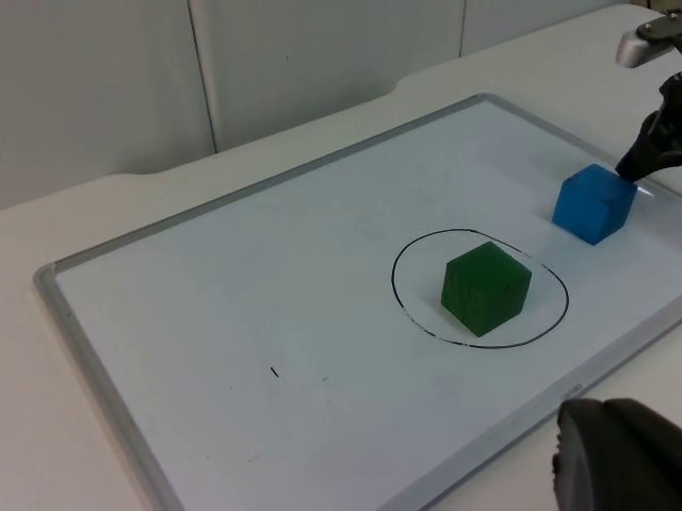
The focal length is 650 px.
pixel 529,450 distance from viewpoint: 455 millimeters
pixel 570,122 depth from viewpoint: 796 millimeters
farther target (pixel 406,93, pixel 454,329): Pixel 406,93
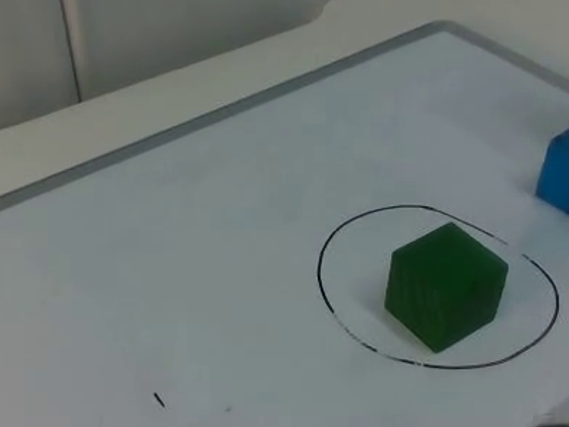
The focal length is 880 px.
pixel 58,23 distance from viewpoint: 743 millimeters
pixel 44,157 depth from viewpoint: 697 millimeters
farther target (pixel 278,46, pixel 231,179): Pixel 278,46
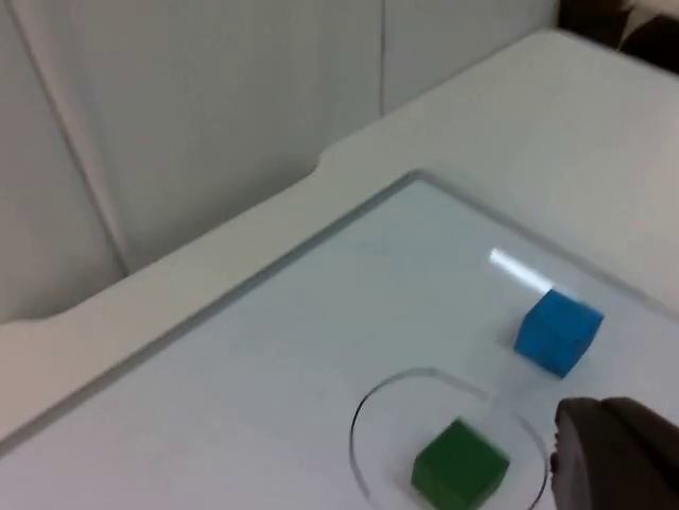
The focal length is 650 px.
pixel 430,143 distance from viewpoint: 813 millimeters
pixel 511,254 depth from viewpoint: 666 millimeters
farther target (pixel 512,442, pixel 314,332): Pixel 314,332
